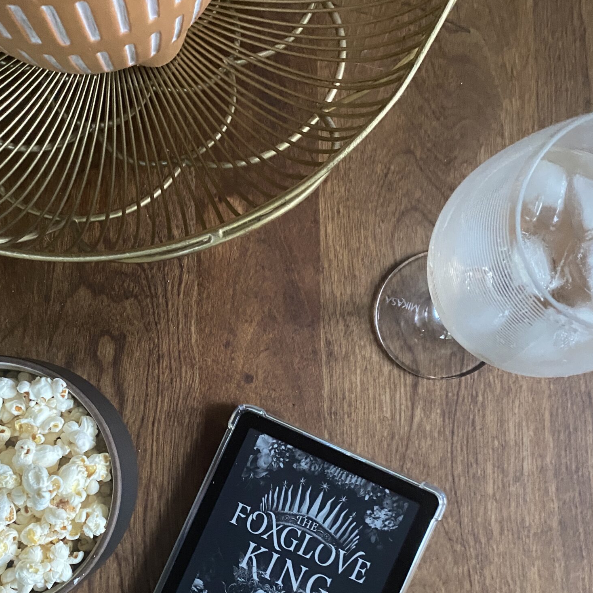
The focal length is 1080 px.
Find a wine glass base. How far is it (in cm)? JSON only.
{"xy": [417, 326], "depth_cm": 63.1}
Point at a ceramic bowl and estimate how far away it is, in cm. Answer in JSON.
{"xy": [118, 472], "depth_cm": 57.4}
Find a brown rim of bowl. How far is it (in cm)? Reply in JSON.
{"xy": [95, 549], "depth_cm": 56.7}
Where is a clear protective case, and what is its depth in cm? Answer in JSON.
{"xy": [179, 545], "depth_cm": 62.0}
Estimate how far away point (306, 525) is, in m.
0.622
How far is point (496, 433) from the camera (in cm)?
62.5
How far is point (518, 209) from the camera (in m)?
0.495
